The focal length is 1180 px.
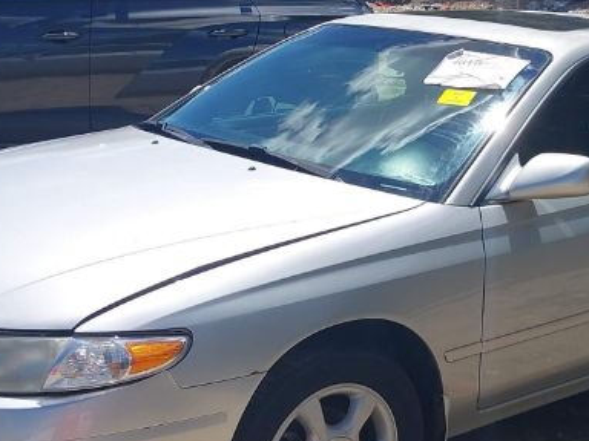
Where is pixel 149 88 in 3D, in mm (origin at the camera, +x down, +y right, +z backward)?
(-954, -1040, -8682)

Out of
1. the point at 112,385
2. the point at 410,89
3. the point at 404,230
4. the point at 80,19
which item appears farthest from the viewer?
the point at 80,19

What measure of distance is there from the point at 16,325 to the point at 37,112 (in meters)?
5.50

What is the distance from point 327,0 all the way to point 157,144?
496 cm

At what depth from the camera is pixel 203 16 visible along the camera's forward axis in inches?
348

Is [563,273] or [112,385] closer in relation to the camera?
[112,385]

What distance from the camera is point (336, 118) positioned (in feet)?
14.3

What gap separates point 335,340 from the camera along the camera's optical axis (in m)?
3.49

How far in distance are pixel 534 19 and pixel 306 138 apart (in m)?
1.34

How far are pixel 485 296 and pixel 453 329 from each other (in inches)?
6.6

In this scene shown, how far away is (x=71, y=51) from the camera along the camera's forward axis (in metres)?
8.43

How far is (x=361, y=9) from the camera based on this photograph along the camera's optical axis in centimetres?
942

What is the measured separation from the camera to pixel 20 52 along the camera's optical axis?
27.2 ft

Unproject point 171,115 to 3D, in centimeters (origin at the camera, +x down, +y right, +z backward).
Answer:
(-43, -51, -495)

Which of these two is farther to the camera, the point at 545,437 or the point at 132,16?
the point at 132,16

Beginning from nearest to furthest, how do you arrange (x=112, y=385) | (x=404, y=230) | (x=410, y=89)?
(x=112, y=385)
(x=404, y=230)
(x=410, y=89)

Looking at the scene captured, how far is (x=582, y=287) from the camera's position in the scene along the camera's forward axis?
4.11 m

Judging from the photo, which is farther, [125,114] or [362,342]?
[125,114]

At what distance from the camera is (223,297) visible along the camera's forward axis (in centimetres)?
323

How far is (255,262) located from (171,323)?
0.35 meters

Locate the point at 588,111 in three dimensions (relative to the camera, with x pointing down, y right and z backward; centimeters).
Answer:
(-41, 109, -434)

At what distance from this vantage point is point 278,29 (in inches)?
352

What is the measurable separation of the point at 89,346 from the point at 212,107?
6.34ft
